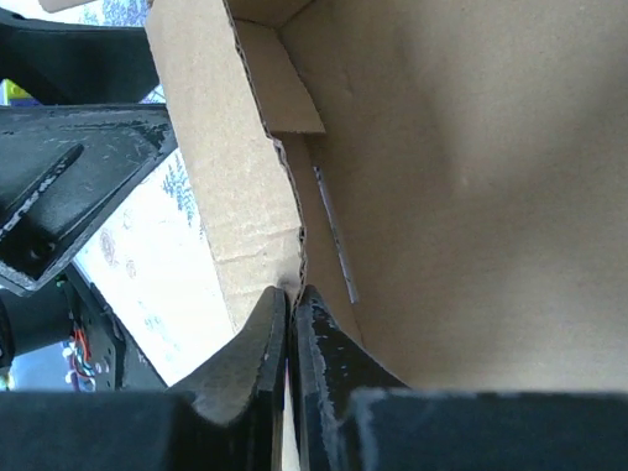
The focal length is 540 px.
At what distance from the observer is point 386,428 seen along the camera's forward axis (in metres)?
0.032

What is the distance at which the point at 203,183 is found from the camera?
166 millimetres

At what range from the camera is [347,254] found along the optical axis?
22.2 centimetres

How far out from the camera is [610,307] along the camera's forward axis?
15.1 centimetres

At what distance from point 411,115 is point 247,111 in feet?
0.223

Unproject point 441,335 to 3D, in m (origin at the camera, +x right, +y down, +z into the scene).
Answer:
(0.046, 0.036, 0.196)

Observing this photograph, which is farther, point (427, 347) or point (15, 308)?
point (15, 308)

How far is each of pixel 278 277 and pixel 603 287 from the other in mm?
90

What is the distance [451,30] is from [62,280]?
43.3 centimetres

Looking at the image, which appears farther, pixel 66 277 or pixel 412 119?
pixel 66 277

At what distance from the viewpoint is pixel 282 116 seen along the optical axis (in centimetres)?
20.0

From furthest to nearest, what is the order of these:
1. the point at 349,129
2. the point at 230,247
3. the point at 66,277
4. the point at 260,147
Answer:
1. the point at 66,277
2. the point at 349,129
3. the point at 230,247
4. the point at 260,147

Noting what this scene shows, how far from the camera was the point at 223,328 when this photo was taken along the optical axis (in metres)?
0.312

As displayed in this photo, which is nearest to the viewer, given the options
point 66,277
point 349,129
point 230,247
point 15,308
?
point 230,247

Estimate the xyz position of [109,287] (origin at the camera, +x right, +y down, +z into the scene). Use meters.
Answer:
(-0.170, 0.043, 0.437)

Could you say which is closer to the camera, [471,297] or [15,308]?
[471,297]

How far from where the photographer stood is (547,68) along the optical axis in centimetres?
14.9

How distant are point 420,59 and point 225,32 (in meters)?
0.069

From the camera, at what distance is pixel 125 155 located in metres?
0.186

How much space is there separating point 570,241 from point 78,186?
0.535ft

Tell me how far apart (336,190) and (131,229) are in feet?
0.695

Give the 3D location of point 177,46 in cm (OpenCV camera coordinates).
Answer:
(-4.2, -5.8, 16.1)

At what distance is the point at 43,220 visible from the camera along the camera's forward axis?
19.4 cm
